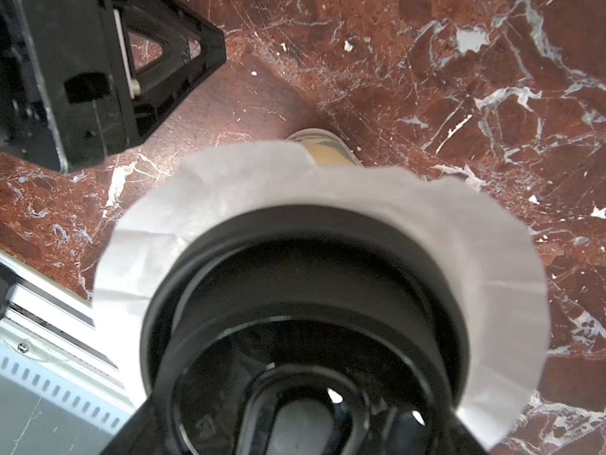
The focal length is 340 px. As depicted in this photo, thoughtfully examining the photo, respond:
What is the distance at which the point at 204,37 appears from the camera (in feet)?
0.524

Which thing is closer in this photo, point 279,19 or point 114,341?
point 114,341

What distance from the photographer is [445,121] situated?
0.240 m

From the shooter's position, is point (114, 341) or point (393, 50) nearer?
point (114, 341)

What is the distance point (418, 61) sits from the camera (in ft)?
0.740

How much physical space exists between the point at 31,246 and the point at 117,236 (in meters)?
0.275

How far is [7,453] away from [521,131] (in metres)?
0.586

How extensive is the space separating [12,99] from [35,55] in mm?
28

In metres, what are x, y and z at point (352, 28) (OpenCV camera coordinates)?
(0.032, -0.121, 0.218)

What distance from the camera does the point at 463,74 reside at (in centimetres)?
22.8

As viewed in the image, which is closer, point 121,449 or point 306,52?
point 121,449

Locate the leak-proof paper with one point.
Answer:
(497, 269)

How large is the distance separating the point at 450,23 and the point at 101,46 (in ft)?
0.672

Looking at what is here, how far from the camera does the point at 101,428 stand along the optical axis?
368mm

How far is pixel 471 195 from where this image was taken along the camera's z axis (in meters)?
0.078

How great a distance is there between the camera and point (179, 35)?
154mm

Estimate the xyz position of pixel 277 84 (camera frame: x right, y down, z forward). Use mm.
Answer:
(-18, -92, 233)

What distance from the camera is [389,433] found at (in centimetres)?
8.0

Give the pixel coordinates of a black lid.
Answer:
(305, 239)
